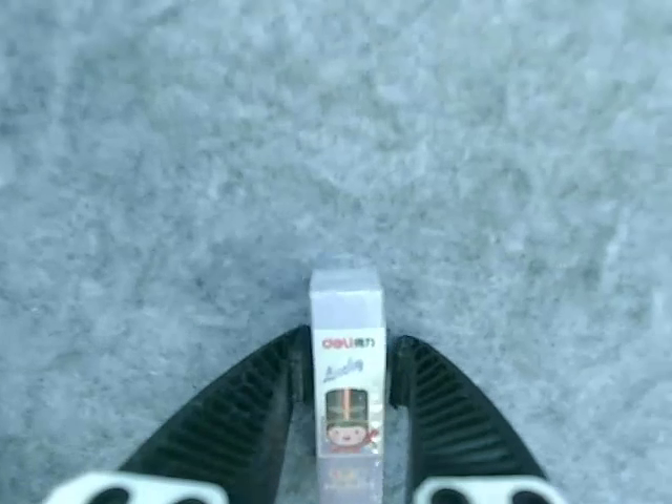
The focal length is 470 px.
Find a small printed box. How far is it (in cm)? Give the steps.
Location: (347, 296)
Opposite edges: (315, 388), (384, 385)
Apparent span = sqrt((384 - 315)^2 + (388 - 385)^2) = 69 px
Actual span ≈ 1.5 cm
Distance = focal length * actual span / apparent span = 470 * 1.5 / 69 = 10.2 cm
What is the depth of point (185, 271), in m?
0.111
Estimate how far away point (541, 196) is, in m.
0.102
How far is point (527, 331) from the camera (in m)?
0.112
